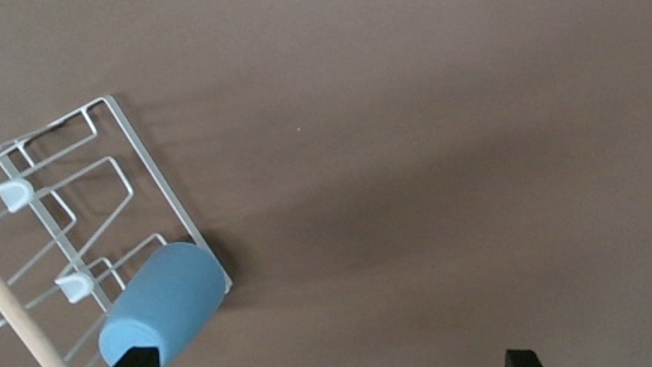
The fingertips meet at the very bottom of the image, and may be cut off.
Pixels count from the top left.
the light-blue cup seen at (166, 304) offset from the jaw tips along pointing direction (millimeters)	286
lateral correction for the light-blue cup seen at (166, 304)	left
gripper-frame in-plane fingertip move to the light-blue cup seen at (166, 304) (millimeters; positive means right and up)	[-153, -94]
